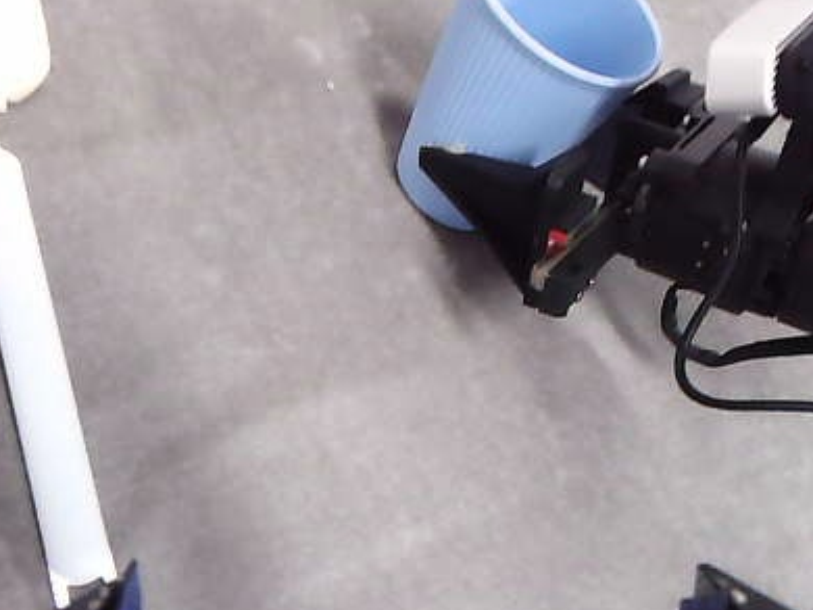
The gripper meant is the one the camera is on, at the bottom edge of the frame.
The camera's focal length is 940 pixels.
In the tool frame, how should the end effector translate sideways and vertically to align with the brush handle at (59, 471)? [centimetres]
In the gripper's own frame, pointing the fingers straight at the brush handle at (59, 471) calls for a shift of 11.2 cm to the left and 5.1 cm down.
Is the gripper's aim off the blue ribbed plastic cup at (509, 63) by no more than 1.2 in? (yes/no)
no
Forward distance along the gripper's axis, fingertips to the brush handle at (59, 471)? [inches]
Roughly 6.2 in.
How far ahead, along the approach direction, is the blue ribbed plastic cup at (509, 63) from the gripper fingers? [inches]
Close to 9.9 in.
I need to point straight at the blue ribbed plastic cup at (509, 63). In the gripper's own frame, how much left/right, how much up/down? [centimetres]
Shift 3.4 cm to the right and 6.9 cm up.
